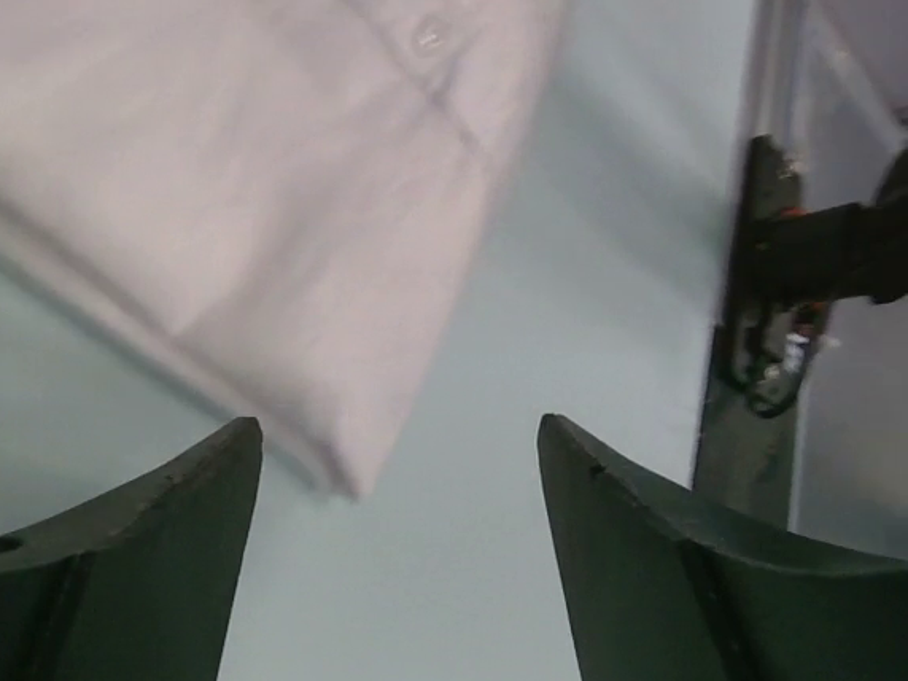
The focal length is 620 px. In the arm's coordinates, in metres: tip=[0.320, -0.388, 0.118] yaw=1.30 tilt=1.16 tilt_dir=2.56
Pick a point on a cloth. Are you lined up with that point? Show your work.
Cloth: pixel (245, 166)
Spot straight below the gripper: (252, 434)
Gap right in the image ≈ -0.014 m
Gap up in the image ≈ 0.094 m
Image right, in the arm's axes = (cos(yaw), sin(yaw)) = (cos(1.30), sin(1.30)) = (0.267, 0.964)
Image up, in the arm's axes = (-sin(yaw), cos(yaw)) = (-0.964, 0.267)
Move = gap right · image right + gap up · image up = -0.014 · (0.267, 0.964) + 0.094 · (-0.964, 0.267) = (-0.094, 0.012) m
Goal = tip + move = (0.320, -0.388) + (-0.094, 0.012) = (0.226, -0.376) m
Distance to move = √((-0.094)² + 0.012²) = 0.095 m
Lined up (within 0.02 m)? 0.095 ≥ 0.02, so no
